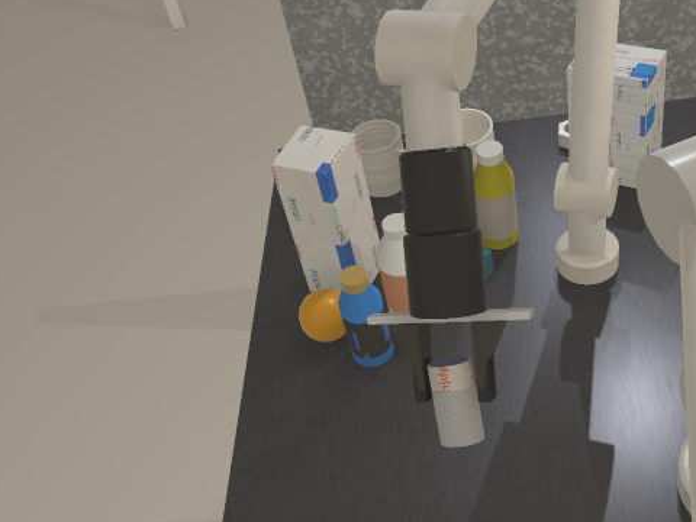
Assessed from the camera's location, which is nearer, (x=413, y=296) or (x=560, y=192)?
(x=413, y=296)

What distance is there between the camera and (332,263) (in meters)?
1.125

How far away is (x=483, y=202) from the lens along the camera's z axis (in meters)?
1.132

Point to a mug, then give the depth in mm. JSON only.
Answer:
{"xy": [380, 161], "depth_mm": 1247}

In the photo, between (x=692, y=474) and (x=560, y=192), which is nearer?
(x=692, y=474)

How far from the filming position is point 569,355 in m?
1.045

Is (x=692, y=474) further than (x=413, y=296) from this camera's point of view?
No

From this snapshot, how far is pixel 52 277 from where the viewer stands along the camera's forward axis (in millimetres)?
2480

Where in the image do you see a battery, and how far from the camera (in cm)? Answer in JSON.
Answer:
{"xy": [456, 402], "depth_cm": 70.4}

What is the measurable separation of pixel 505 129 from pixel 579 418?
491 mm

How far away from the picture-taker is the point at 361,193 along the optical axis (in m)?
1.105

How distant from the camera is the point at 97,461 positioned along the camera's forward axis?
2.029 meters

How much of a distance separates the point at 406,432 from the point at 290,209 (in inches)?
11.02

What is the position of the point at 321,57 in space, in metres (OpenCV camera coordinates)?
(-0.045, -0.342, 1.642)

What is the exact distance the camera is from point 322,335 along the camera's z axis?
109.5 cm

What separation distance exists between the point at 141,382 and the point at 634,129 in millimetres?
1364

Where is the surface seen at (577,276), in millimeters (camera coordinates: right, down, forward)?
(261, 17, 1102)

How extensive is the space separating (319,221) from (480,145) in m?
0.204

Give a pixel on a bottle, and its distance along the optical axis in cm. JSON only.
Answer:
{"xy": [495, 197], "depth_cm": 112.1}

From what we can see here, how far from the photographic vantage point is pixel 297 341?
1134 millimetres
